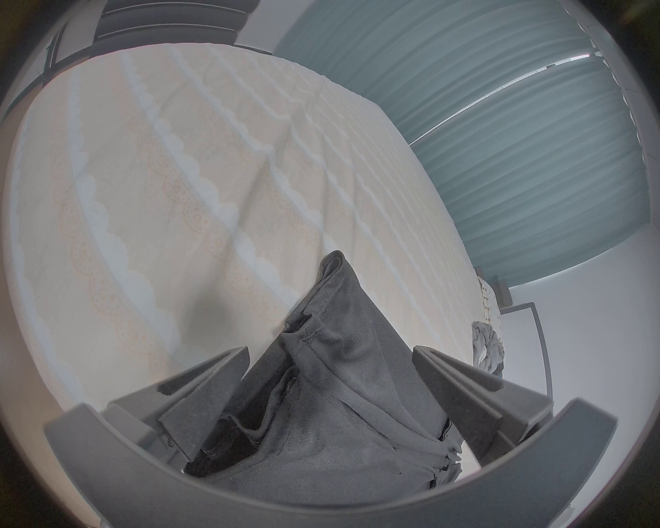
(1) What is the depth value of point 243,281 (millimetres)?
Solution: 117
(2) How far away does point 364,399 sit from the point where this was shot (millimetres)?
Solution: 129
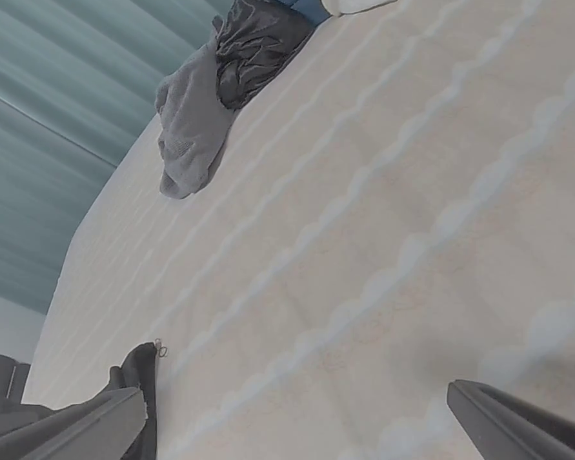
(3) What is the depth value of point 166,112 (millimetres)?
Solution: 458
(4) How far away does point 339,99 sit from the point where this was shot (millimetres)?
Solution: 308
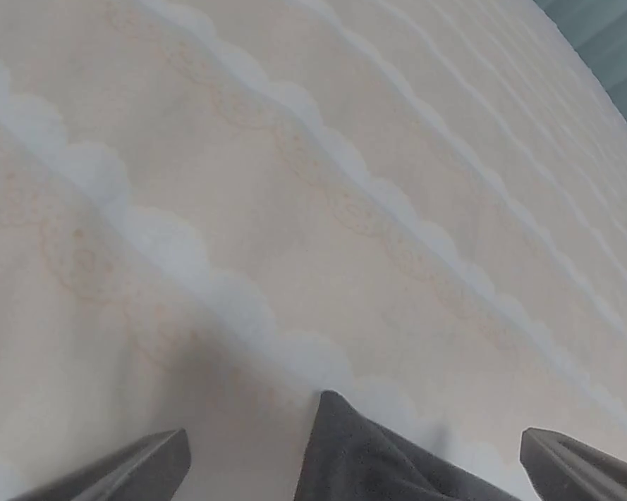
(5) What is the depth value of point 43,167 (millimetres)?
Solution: 89
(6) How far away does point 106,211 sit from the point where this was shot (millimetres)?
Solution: 94
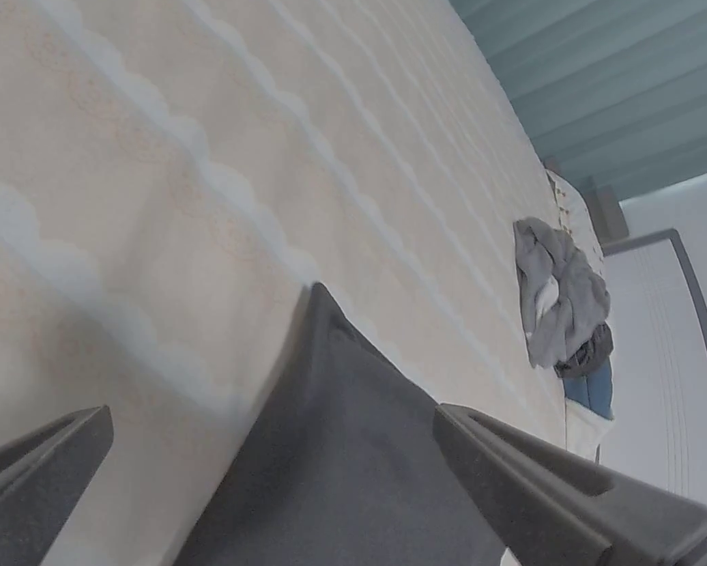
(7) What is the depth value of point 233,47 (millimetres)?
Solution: 163
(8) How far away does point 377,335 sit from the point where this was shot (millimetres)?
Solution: 214
